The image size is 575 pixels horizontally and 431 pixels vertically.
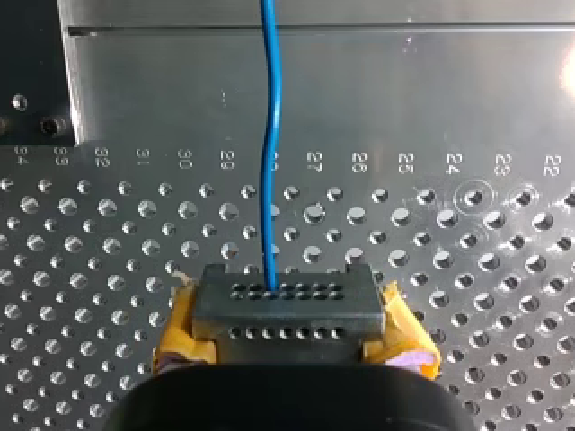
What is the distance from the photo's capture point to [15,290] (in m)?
0.281

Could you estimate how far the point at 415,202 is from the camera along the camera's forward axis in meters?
0.243

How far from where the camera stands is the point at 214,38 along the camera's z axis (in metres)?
0.231

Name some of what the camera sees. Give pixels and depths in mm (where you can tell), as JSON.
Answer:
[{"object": "blue cable", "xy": [272, 135]}, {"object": "bench", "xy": [478, 115], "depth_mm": 229}]

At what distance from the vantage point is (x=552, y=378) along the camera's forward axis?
10.35 inches

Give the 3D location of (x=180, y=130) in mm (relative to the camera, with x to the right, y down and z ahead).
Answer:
(-48, -39, 245)

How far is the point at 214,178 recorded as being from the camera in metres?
0.250

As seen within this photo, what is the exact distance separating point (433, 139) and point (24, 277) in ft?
0.701

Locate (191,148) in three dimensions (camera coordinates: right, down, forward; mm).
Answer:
(-44, -31, 247)

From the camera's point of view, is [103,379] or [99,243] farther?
[103,379]

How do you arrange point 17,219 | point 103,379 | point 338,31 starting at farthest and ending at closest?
point 103,379, point 17,219, point 338,31

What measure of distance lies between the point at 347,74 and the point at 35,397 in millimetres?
245

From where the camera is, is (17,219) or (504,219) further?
(17,219)

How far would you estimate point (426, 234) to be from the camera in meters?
0.248

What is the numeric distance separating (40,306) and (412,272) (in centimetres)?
19.2

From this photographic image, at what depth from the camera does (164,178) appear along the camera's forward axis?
0.253 metres

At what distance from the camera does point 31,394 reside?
30.1 cm

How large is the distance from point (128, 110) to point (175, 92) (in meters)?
0.024
